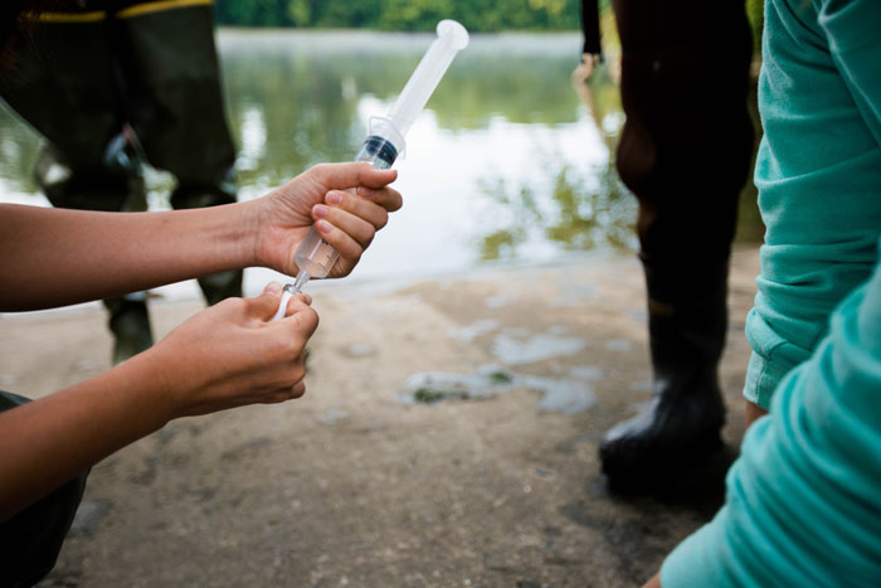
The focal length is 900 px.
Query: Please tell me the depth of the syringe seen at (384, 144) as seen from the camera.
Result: About 658 millimetres from the camera.
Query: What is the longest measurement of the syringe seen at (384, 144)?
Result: Estimated 250 millimetres.
